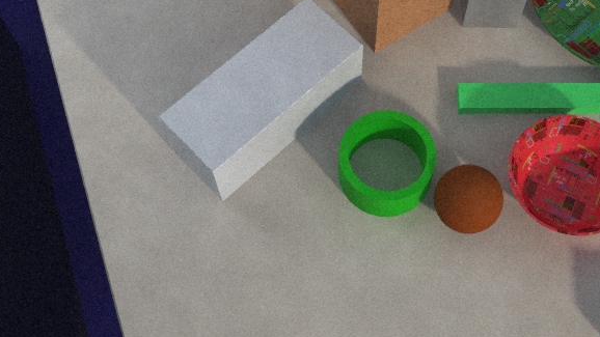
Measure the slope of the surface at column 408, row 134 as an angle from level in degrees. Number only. 90
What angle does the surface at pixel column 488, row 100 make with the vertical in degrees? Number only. 90
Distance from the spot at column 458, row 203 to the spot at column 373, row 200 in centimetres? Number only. 8.1
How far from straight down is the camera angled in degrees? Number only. 22
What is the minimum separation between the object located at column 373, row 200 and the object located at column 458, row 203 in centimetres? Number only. 0.7
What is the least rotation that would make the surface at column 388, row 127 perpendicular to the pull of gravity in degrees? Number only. 90
